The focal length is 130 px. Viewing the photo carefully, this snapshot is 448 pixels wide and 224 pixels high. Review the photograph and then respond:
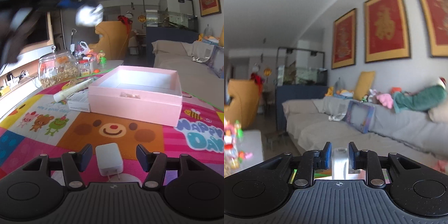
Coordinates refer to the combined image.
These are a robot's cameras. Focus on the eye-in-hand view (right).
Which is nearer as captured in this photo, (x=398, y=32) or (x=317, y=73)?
(x=398, y=32)

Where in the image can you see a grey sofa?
(373, 130)

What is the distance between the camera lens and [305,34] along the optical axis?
299.6 centimetres

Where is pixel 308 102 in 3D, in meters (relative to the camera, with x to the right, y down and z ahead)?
(-0.454, -0.154, 2.067)

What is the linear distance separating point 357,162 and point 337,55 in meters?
2.350

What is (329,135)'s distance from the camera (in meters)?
1.113

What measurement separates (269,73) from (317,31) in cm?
303.1

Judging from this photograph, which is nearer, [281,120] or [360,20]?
[360,20]

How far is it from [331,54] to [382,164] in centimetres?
255.1

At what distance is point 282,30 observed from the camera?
2.949 meters

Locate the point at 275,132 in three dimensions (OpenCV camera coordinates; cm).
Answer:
(-87.8, 29.5, 172.3)

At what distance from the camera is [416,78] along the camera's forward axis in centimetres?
103.3

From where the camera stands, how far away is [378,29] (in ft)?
4.414

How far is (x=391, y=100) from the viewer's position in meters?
1.090

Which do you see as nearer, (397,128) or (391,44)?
(397,128)

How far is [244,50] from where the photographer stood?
3818 mm

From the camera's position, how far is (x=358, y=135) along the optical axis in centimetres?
114.2

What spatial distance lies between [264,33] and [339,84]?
3.171 m
